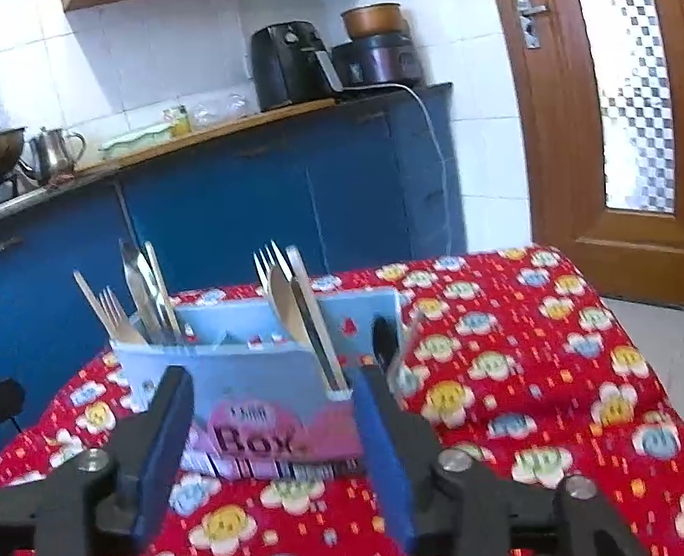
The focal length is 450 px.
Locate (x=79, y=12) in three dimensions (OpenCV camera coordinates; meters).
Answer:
(-0.766, -0.817, 0.996)

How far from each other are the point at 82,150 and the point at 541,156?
1445mm

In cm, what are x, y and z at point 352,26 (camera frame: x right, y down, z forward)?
(6.7, -89.5, 141.1)

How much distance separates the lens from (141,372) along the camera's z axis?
27.0 cm

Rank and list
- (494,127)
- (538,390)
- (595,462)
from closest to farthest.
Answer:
1. (595,462)
2. (538,390)
3. (494,127)

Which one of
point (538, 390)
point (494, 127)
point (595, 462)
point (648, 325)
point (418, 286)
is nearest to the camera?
point (595, 462)

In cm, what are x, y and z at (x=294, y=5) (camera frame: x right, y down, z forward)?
(-15.7, -111.9, 157.4)

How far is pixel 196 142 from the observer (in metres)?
0.827

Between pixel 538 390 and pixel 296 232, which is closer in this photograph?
pixel 538 390

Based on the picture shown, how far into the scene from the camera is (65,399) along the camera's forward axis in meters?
0.395

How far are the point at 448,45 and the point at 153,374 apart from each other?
1.564 metres

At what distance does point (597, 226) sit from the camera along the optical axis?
52.93 inches

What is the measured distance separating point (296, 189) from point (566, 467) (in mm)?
945

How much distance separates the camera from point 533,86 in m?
1.286

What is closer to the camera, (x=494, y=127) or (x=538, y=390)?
(x=538, y=390)

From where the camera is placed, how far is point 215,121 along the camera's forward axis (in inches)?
46.50

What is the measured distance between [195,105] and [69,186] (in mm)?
799

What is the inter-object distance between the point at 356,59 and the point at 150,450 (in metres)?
1.565

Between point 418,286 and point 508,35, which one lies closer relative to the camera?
point 418,286

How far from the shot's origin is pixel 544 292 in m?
0.439

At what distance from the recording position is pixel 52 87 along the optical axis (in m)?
0.993

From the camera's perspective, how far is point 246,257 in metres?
0.997

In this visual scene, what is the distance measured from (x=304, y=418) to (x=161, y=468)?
18.8 centimetres
